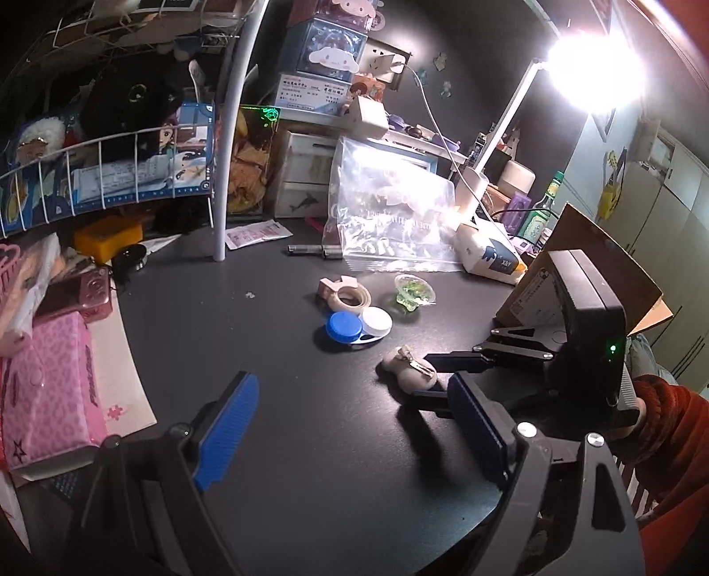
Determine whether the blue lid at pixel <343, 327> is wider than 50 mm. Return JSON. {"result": false}
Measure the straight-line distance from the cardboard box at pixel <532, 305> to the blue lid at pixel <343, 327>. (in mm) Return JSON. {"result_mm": 235}
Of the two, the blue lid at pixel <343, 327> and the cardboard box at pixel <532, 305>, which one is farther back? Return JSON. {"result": "cardboard box"}
